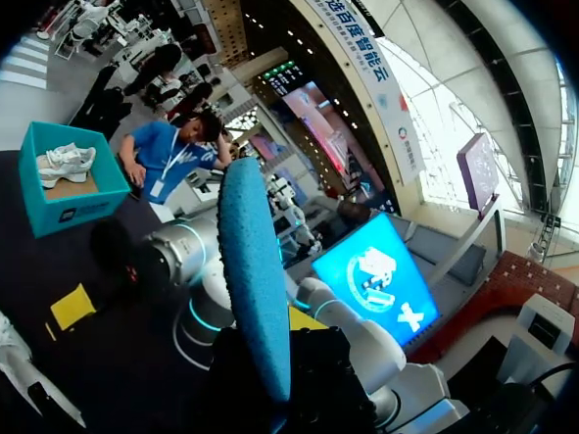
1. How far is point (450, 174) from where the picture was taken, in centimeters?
about 424.2 centimeters
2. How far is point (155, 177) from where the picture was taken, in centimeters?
about 112.1 centimeters
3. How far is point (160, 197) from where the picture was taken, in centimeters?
about 121.5 centimeters
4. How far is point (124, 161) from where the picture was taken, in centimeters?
about 78.2 centimeters
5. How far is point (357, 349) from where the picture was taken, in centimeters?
about 25.8 centimeters
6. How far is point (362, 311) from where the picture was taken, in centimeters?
about 132.6 centimeters
